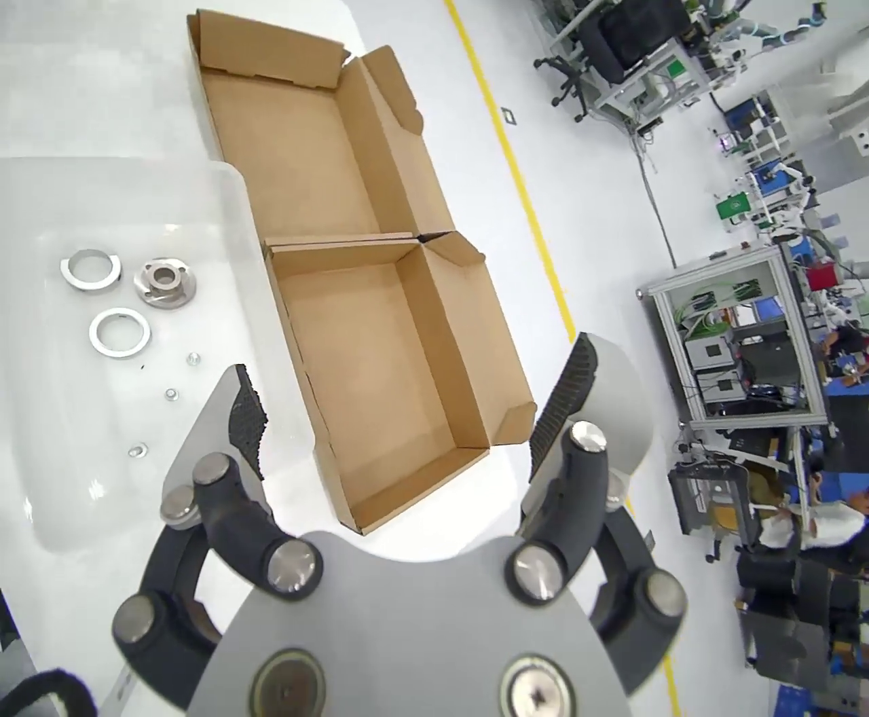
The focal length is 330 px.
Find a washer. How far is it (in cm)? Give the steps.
Pixel: (106, 314)
Edge pixels: (120, 307), (120, 358)
Apparent size = 358 - 307 = 51 px
True size ~ 4.9 cm
Distance from the camera = focal length * true size / apparent size = 330 * 4.9 / 51 = 31.7 cm
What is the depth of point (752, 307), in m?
2.47
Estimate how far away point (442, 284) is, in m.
0.48
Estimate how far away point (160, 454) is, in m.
0.32
